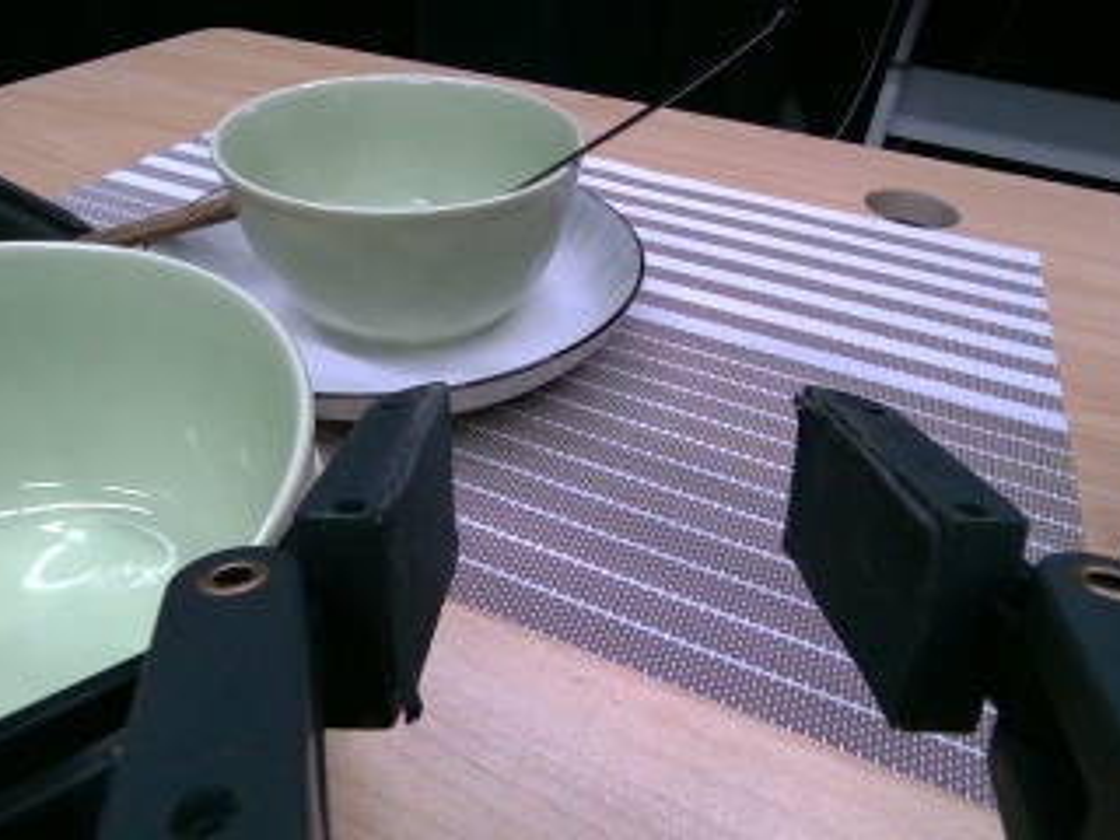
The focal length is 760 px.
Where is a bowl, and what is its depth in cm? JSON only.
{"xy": [376, 166], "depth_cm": 30.5}
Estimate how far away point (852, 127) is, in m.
1.905
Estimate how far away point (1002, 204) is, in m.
0.417
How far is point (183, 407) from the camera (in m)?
0.161
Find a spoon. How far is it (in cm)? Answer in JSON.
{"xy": [211, 211], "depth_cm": 29.7}
